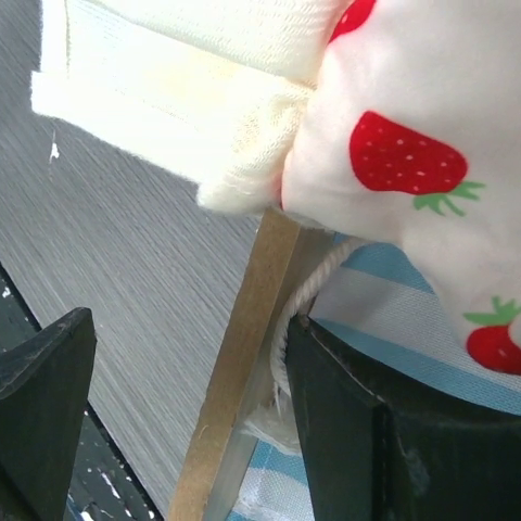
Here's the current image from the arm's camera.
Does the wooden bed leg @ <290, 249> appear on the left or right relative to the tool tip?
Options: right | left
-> right
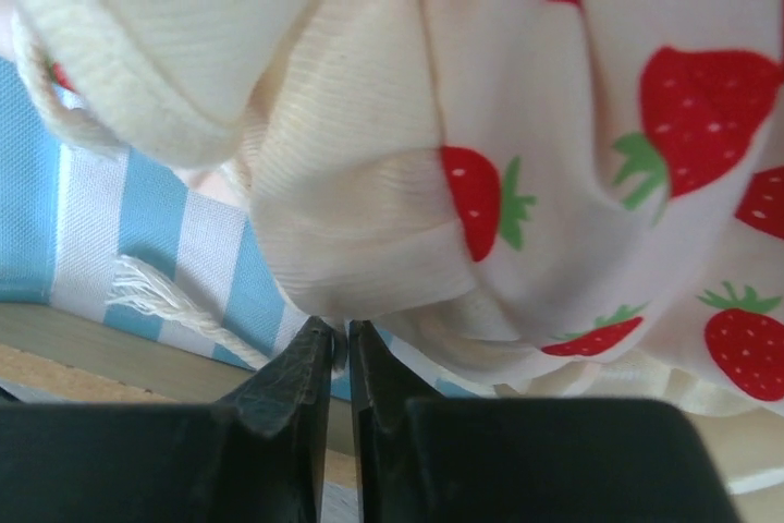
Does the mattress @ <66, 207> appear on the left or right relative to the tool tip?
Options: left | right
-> left
